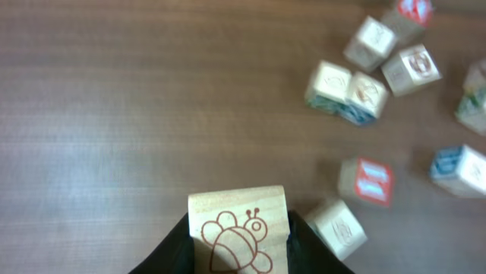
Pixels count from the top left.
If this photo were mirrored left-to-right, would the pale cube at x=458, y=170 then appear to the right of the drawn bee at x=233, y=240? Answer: no
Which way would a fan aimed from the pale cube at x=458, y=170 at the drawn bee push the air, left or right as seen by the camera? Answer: left
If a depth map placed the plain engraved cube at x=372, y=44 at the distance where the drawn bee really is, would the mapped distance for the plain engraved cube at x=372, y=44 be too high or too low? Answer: too low
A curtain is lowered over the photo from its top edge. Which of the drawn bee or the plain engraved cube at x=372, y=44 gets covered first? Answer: the plain engraved cube
